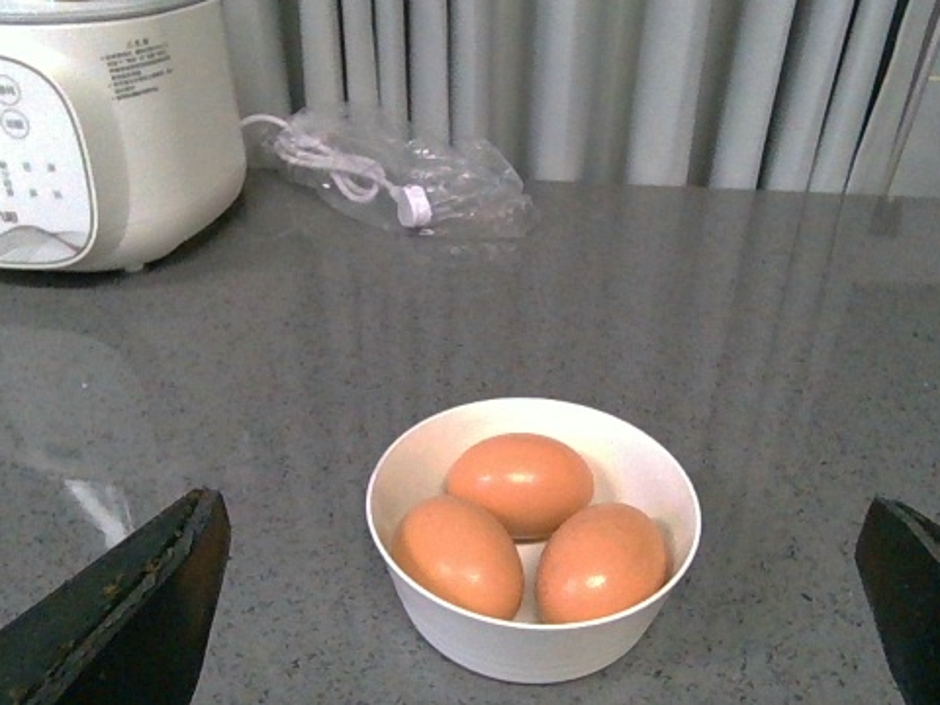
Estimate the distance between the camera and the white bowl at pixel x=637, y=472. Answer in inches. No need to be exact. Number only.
12

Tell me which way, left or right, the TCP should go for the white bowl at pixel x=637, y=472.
right

